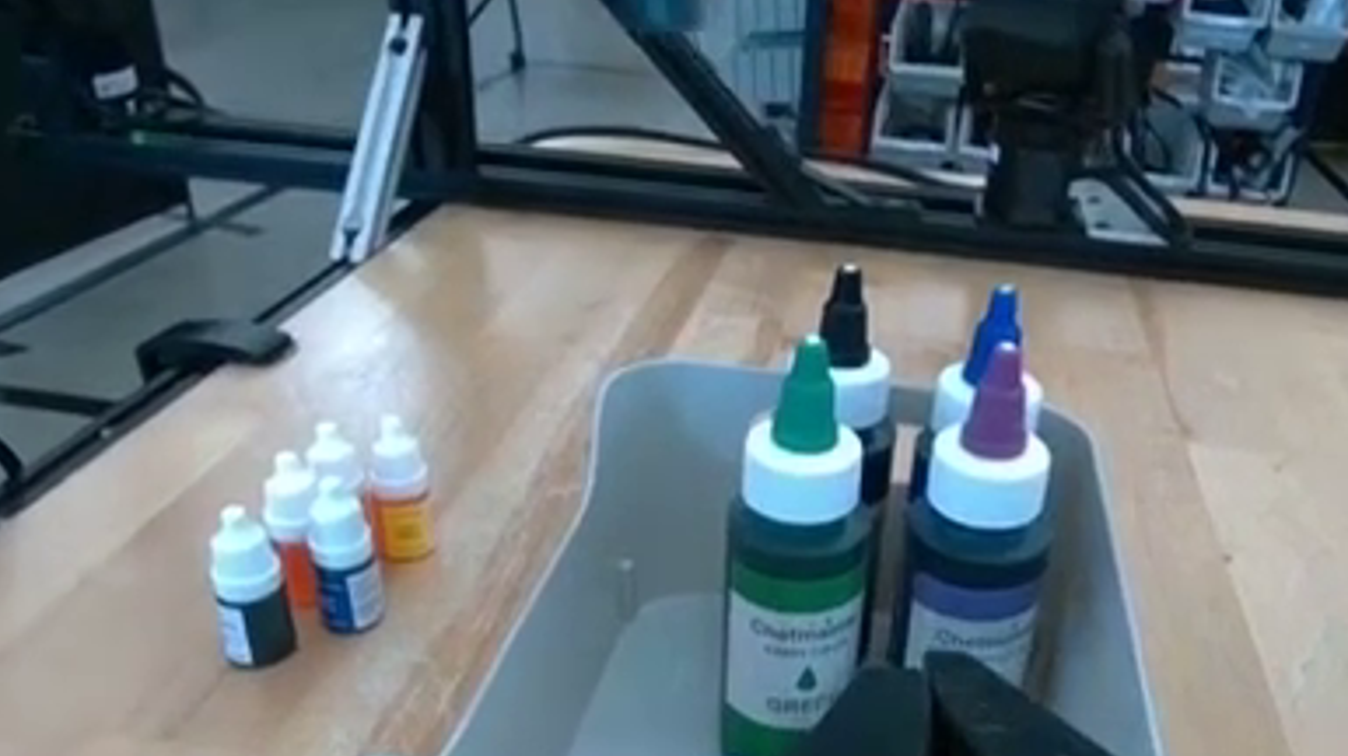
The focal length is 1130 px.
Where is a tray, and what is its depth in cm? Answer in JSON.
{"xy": [589, 715], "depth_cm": 31.8}
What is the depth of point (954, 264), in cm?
67.0
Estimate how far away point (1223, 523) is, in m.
0.44
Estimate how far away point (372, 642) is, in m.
0.34
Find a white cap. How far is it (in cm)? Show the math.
Pixel: (250, 575)
Edge pixels: (225, 512), (254, 601)
Size in pixels = sqrt((254 - 225)^2 + (601 - 512)^2) = 94 px
Physical size: about 2.6 cm
Distance from the camera = focal length * physical size / size in pixels = 1130 * 2.6 / 94 = 31.3 cm
